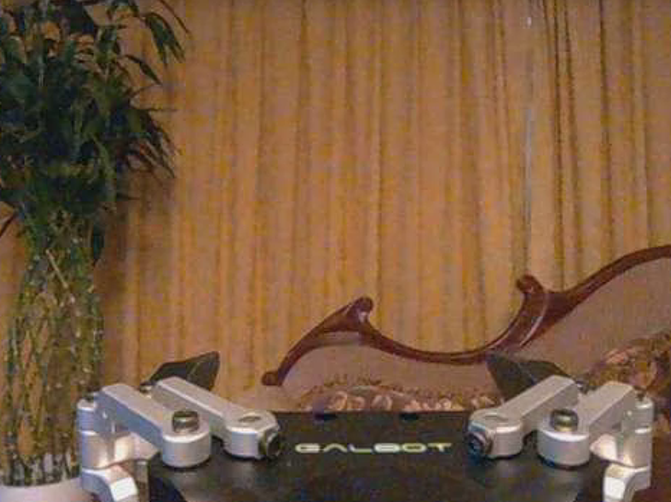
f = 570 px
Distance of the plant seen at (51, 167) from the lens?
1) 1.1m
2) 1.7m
2)

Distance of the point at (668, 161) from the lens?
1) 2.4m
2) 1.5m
1)

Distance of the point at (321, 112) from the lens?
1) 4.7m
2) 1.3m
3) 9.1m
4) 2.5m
4)

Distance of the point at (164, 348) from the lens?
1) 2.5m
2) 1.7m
1)

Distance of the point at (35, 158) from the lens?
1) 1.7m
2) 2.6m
1)

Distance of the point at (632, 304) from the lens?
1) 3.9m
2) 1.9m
2)

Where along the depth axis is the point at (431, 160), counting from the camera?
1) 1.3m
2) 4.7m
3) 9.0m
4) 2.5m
4)

